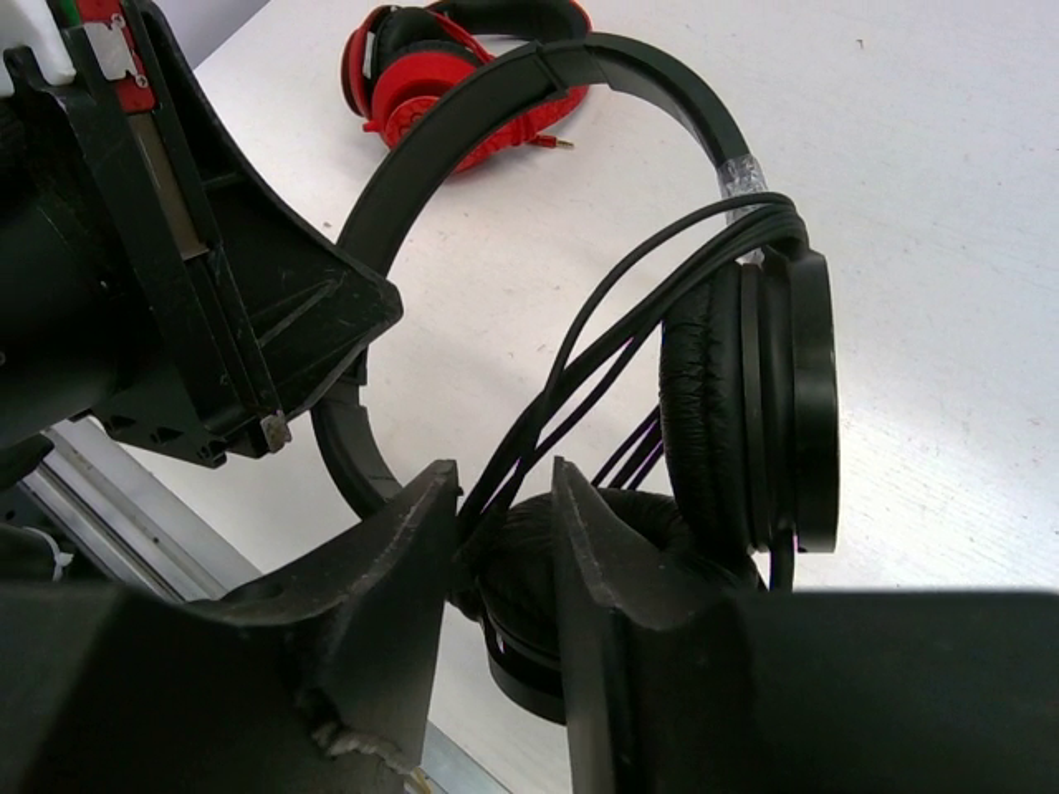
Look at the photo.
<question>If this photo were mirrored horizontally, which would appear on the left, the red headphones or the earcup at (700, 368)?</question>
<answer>the earcup</answer>
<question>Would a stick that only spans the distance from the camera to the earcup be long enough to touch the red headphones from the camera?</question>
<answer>no</answer>
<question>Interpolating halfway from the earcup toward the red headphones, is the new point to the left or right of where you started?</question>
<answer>left</answer>
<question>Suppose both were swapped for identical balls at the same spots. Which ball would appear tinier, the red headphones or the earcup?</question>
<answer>the red headphones</answer>
